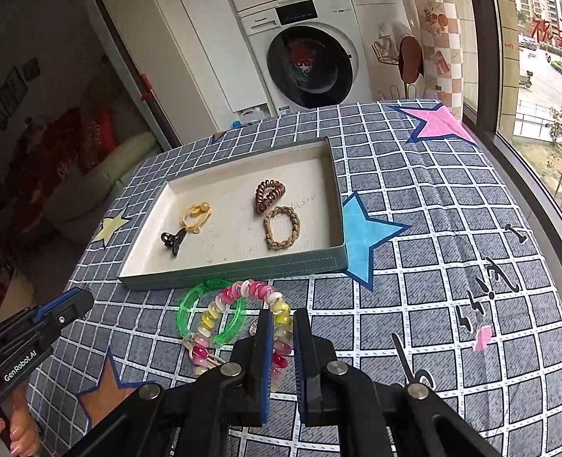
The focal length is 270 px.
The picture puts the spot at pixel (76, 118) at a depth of 152.9 cm.
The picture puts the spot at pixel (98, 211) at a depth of 119.6 cm.
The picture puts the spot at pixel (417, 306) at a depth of 19.9 cm.
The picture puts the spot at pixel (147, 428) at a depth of 4.8 cm.
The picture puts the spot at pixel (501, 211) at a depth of 22.9 cm.
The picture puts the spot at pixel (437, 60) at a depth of 74.0 cm.
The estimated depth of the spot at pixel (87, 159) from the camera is 145.0 cm.
